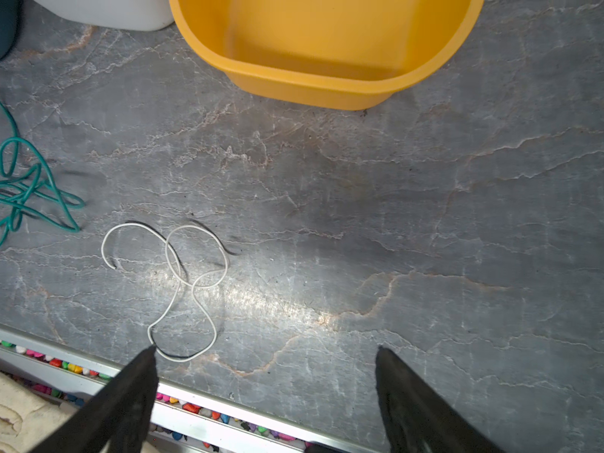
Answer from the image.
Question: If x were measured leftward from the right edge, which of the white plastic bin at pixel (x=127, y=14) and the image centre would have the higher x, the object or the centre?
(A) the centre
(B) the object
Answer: B

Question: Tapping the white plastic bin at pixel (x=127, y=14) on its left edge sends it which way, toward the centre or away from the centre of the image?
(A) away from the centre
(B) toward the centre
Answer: B

